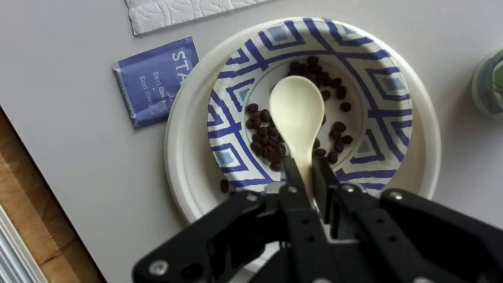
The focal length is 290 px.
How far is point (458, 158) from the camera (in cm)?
24.0
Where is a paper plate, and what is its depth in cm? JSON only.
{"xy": [426, 137], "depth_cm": 22.5}
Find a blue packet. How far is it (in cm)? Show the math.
Location: (156, 82)
Edges: (151, 49), (171, 107)
Apparent span = √((171 − 151)² + (107 − 49)²) = 61 px
Physical span ≈ 5.2 cm
Distance = focal length × physical span / apparent span = 290 × 5.2 / 61 = 24.7 cm
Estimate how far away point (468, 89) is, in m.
0.230
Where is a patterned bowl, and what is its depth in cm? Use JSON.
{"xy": [389, 90], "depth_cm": 20.6}
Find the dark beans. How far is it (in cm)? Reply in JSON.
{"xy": [267, 141], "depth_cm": 24.8}
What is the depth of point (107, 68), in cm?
25.8
